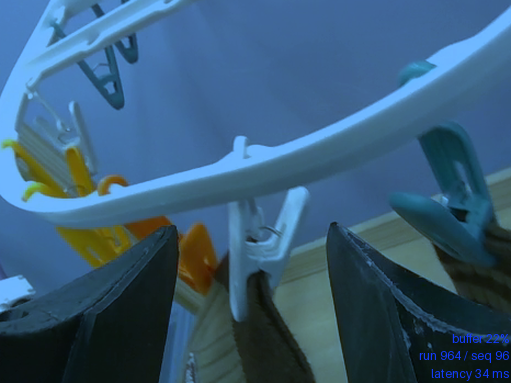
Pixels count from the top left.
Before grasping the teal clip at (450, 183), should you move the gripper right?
yes

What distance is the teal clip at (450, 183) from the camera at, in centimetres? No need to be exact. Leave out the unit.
13

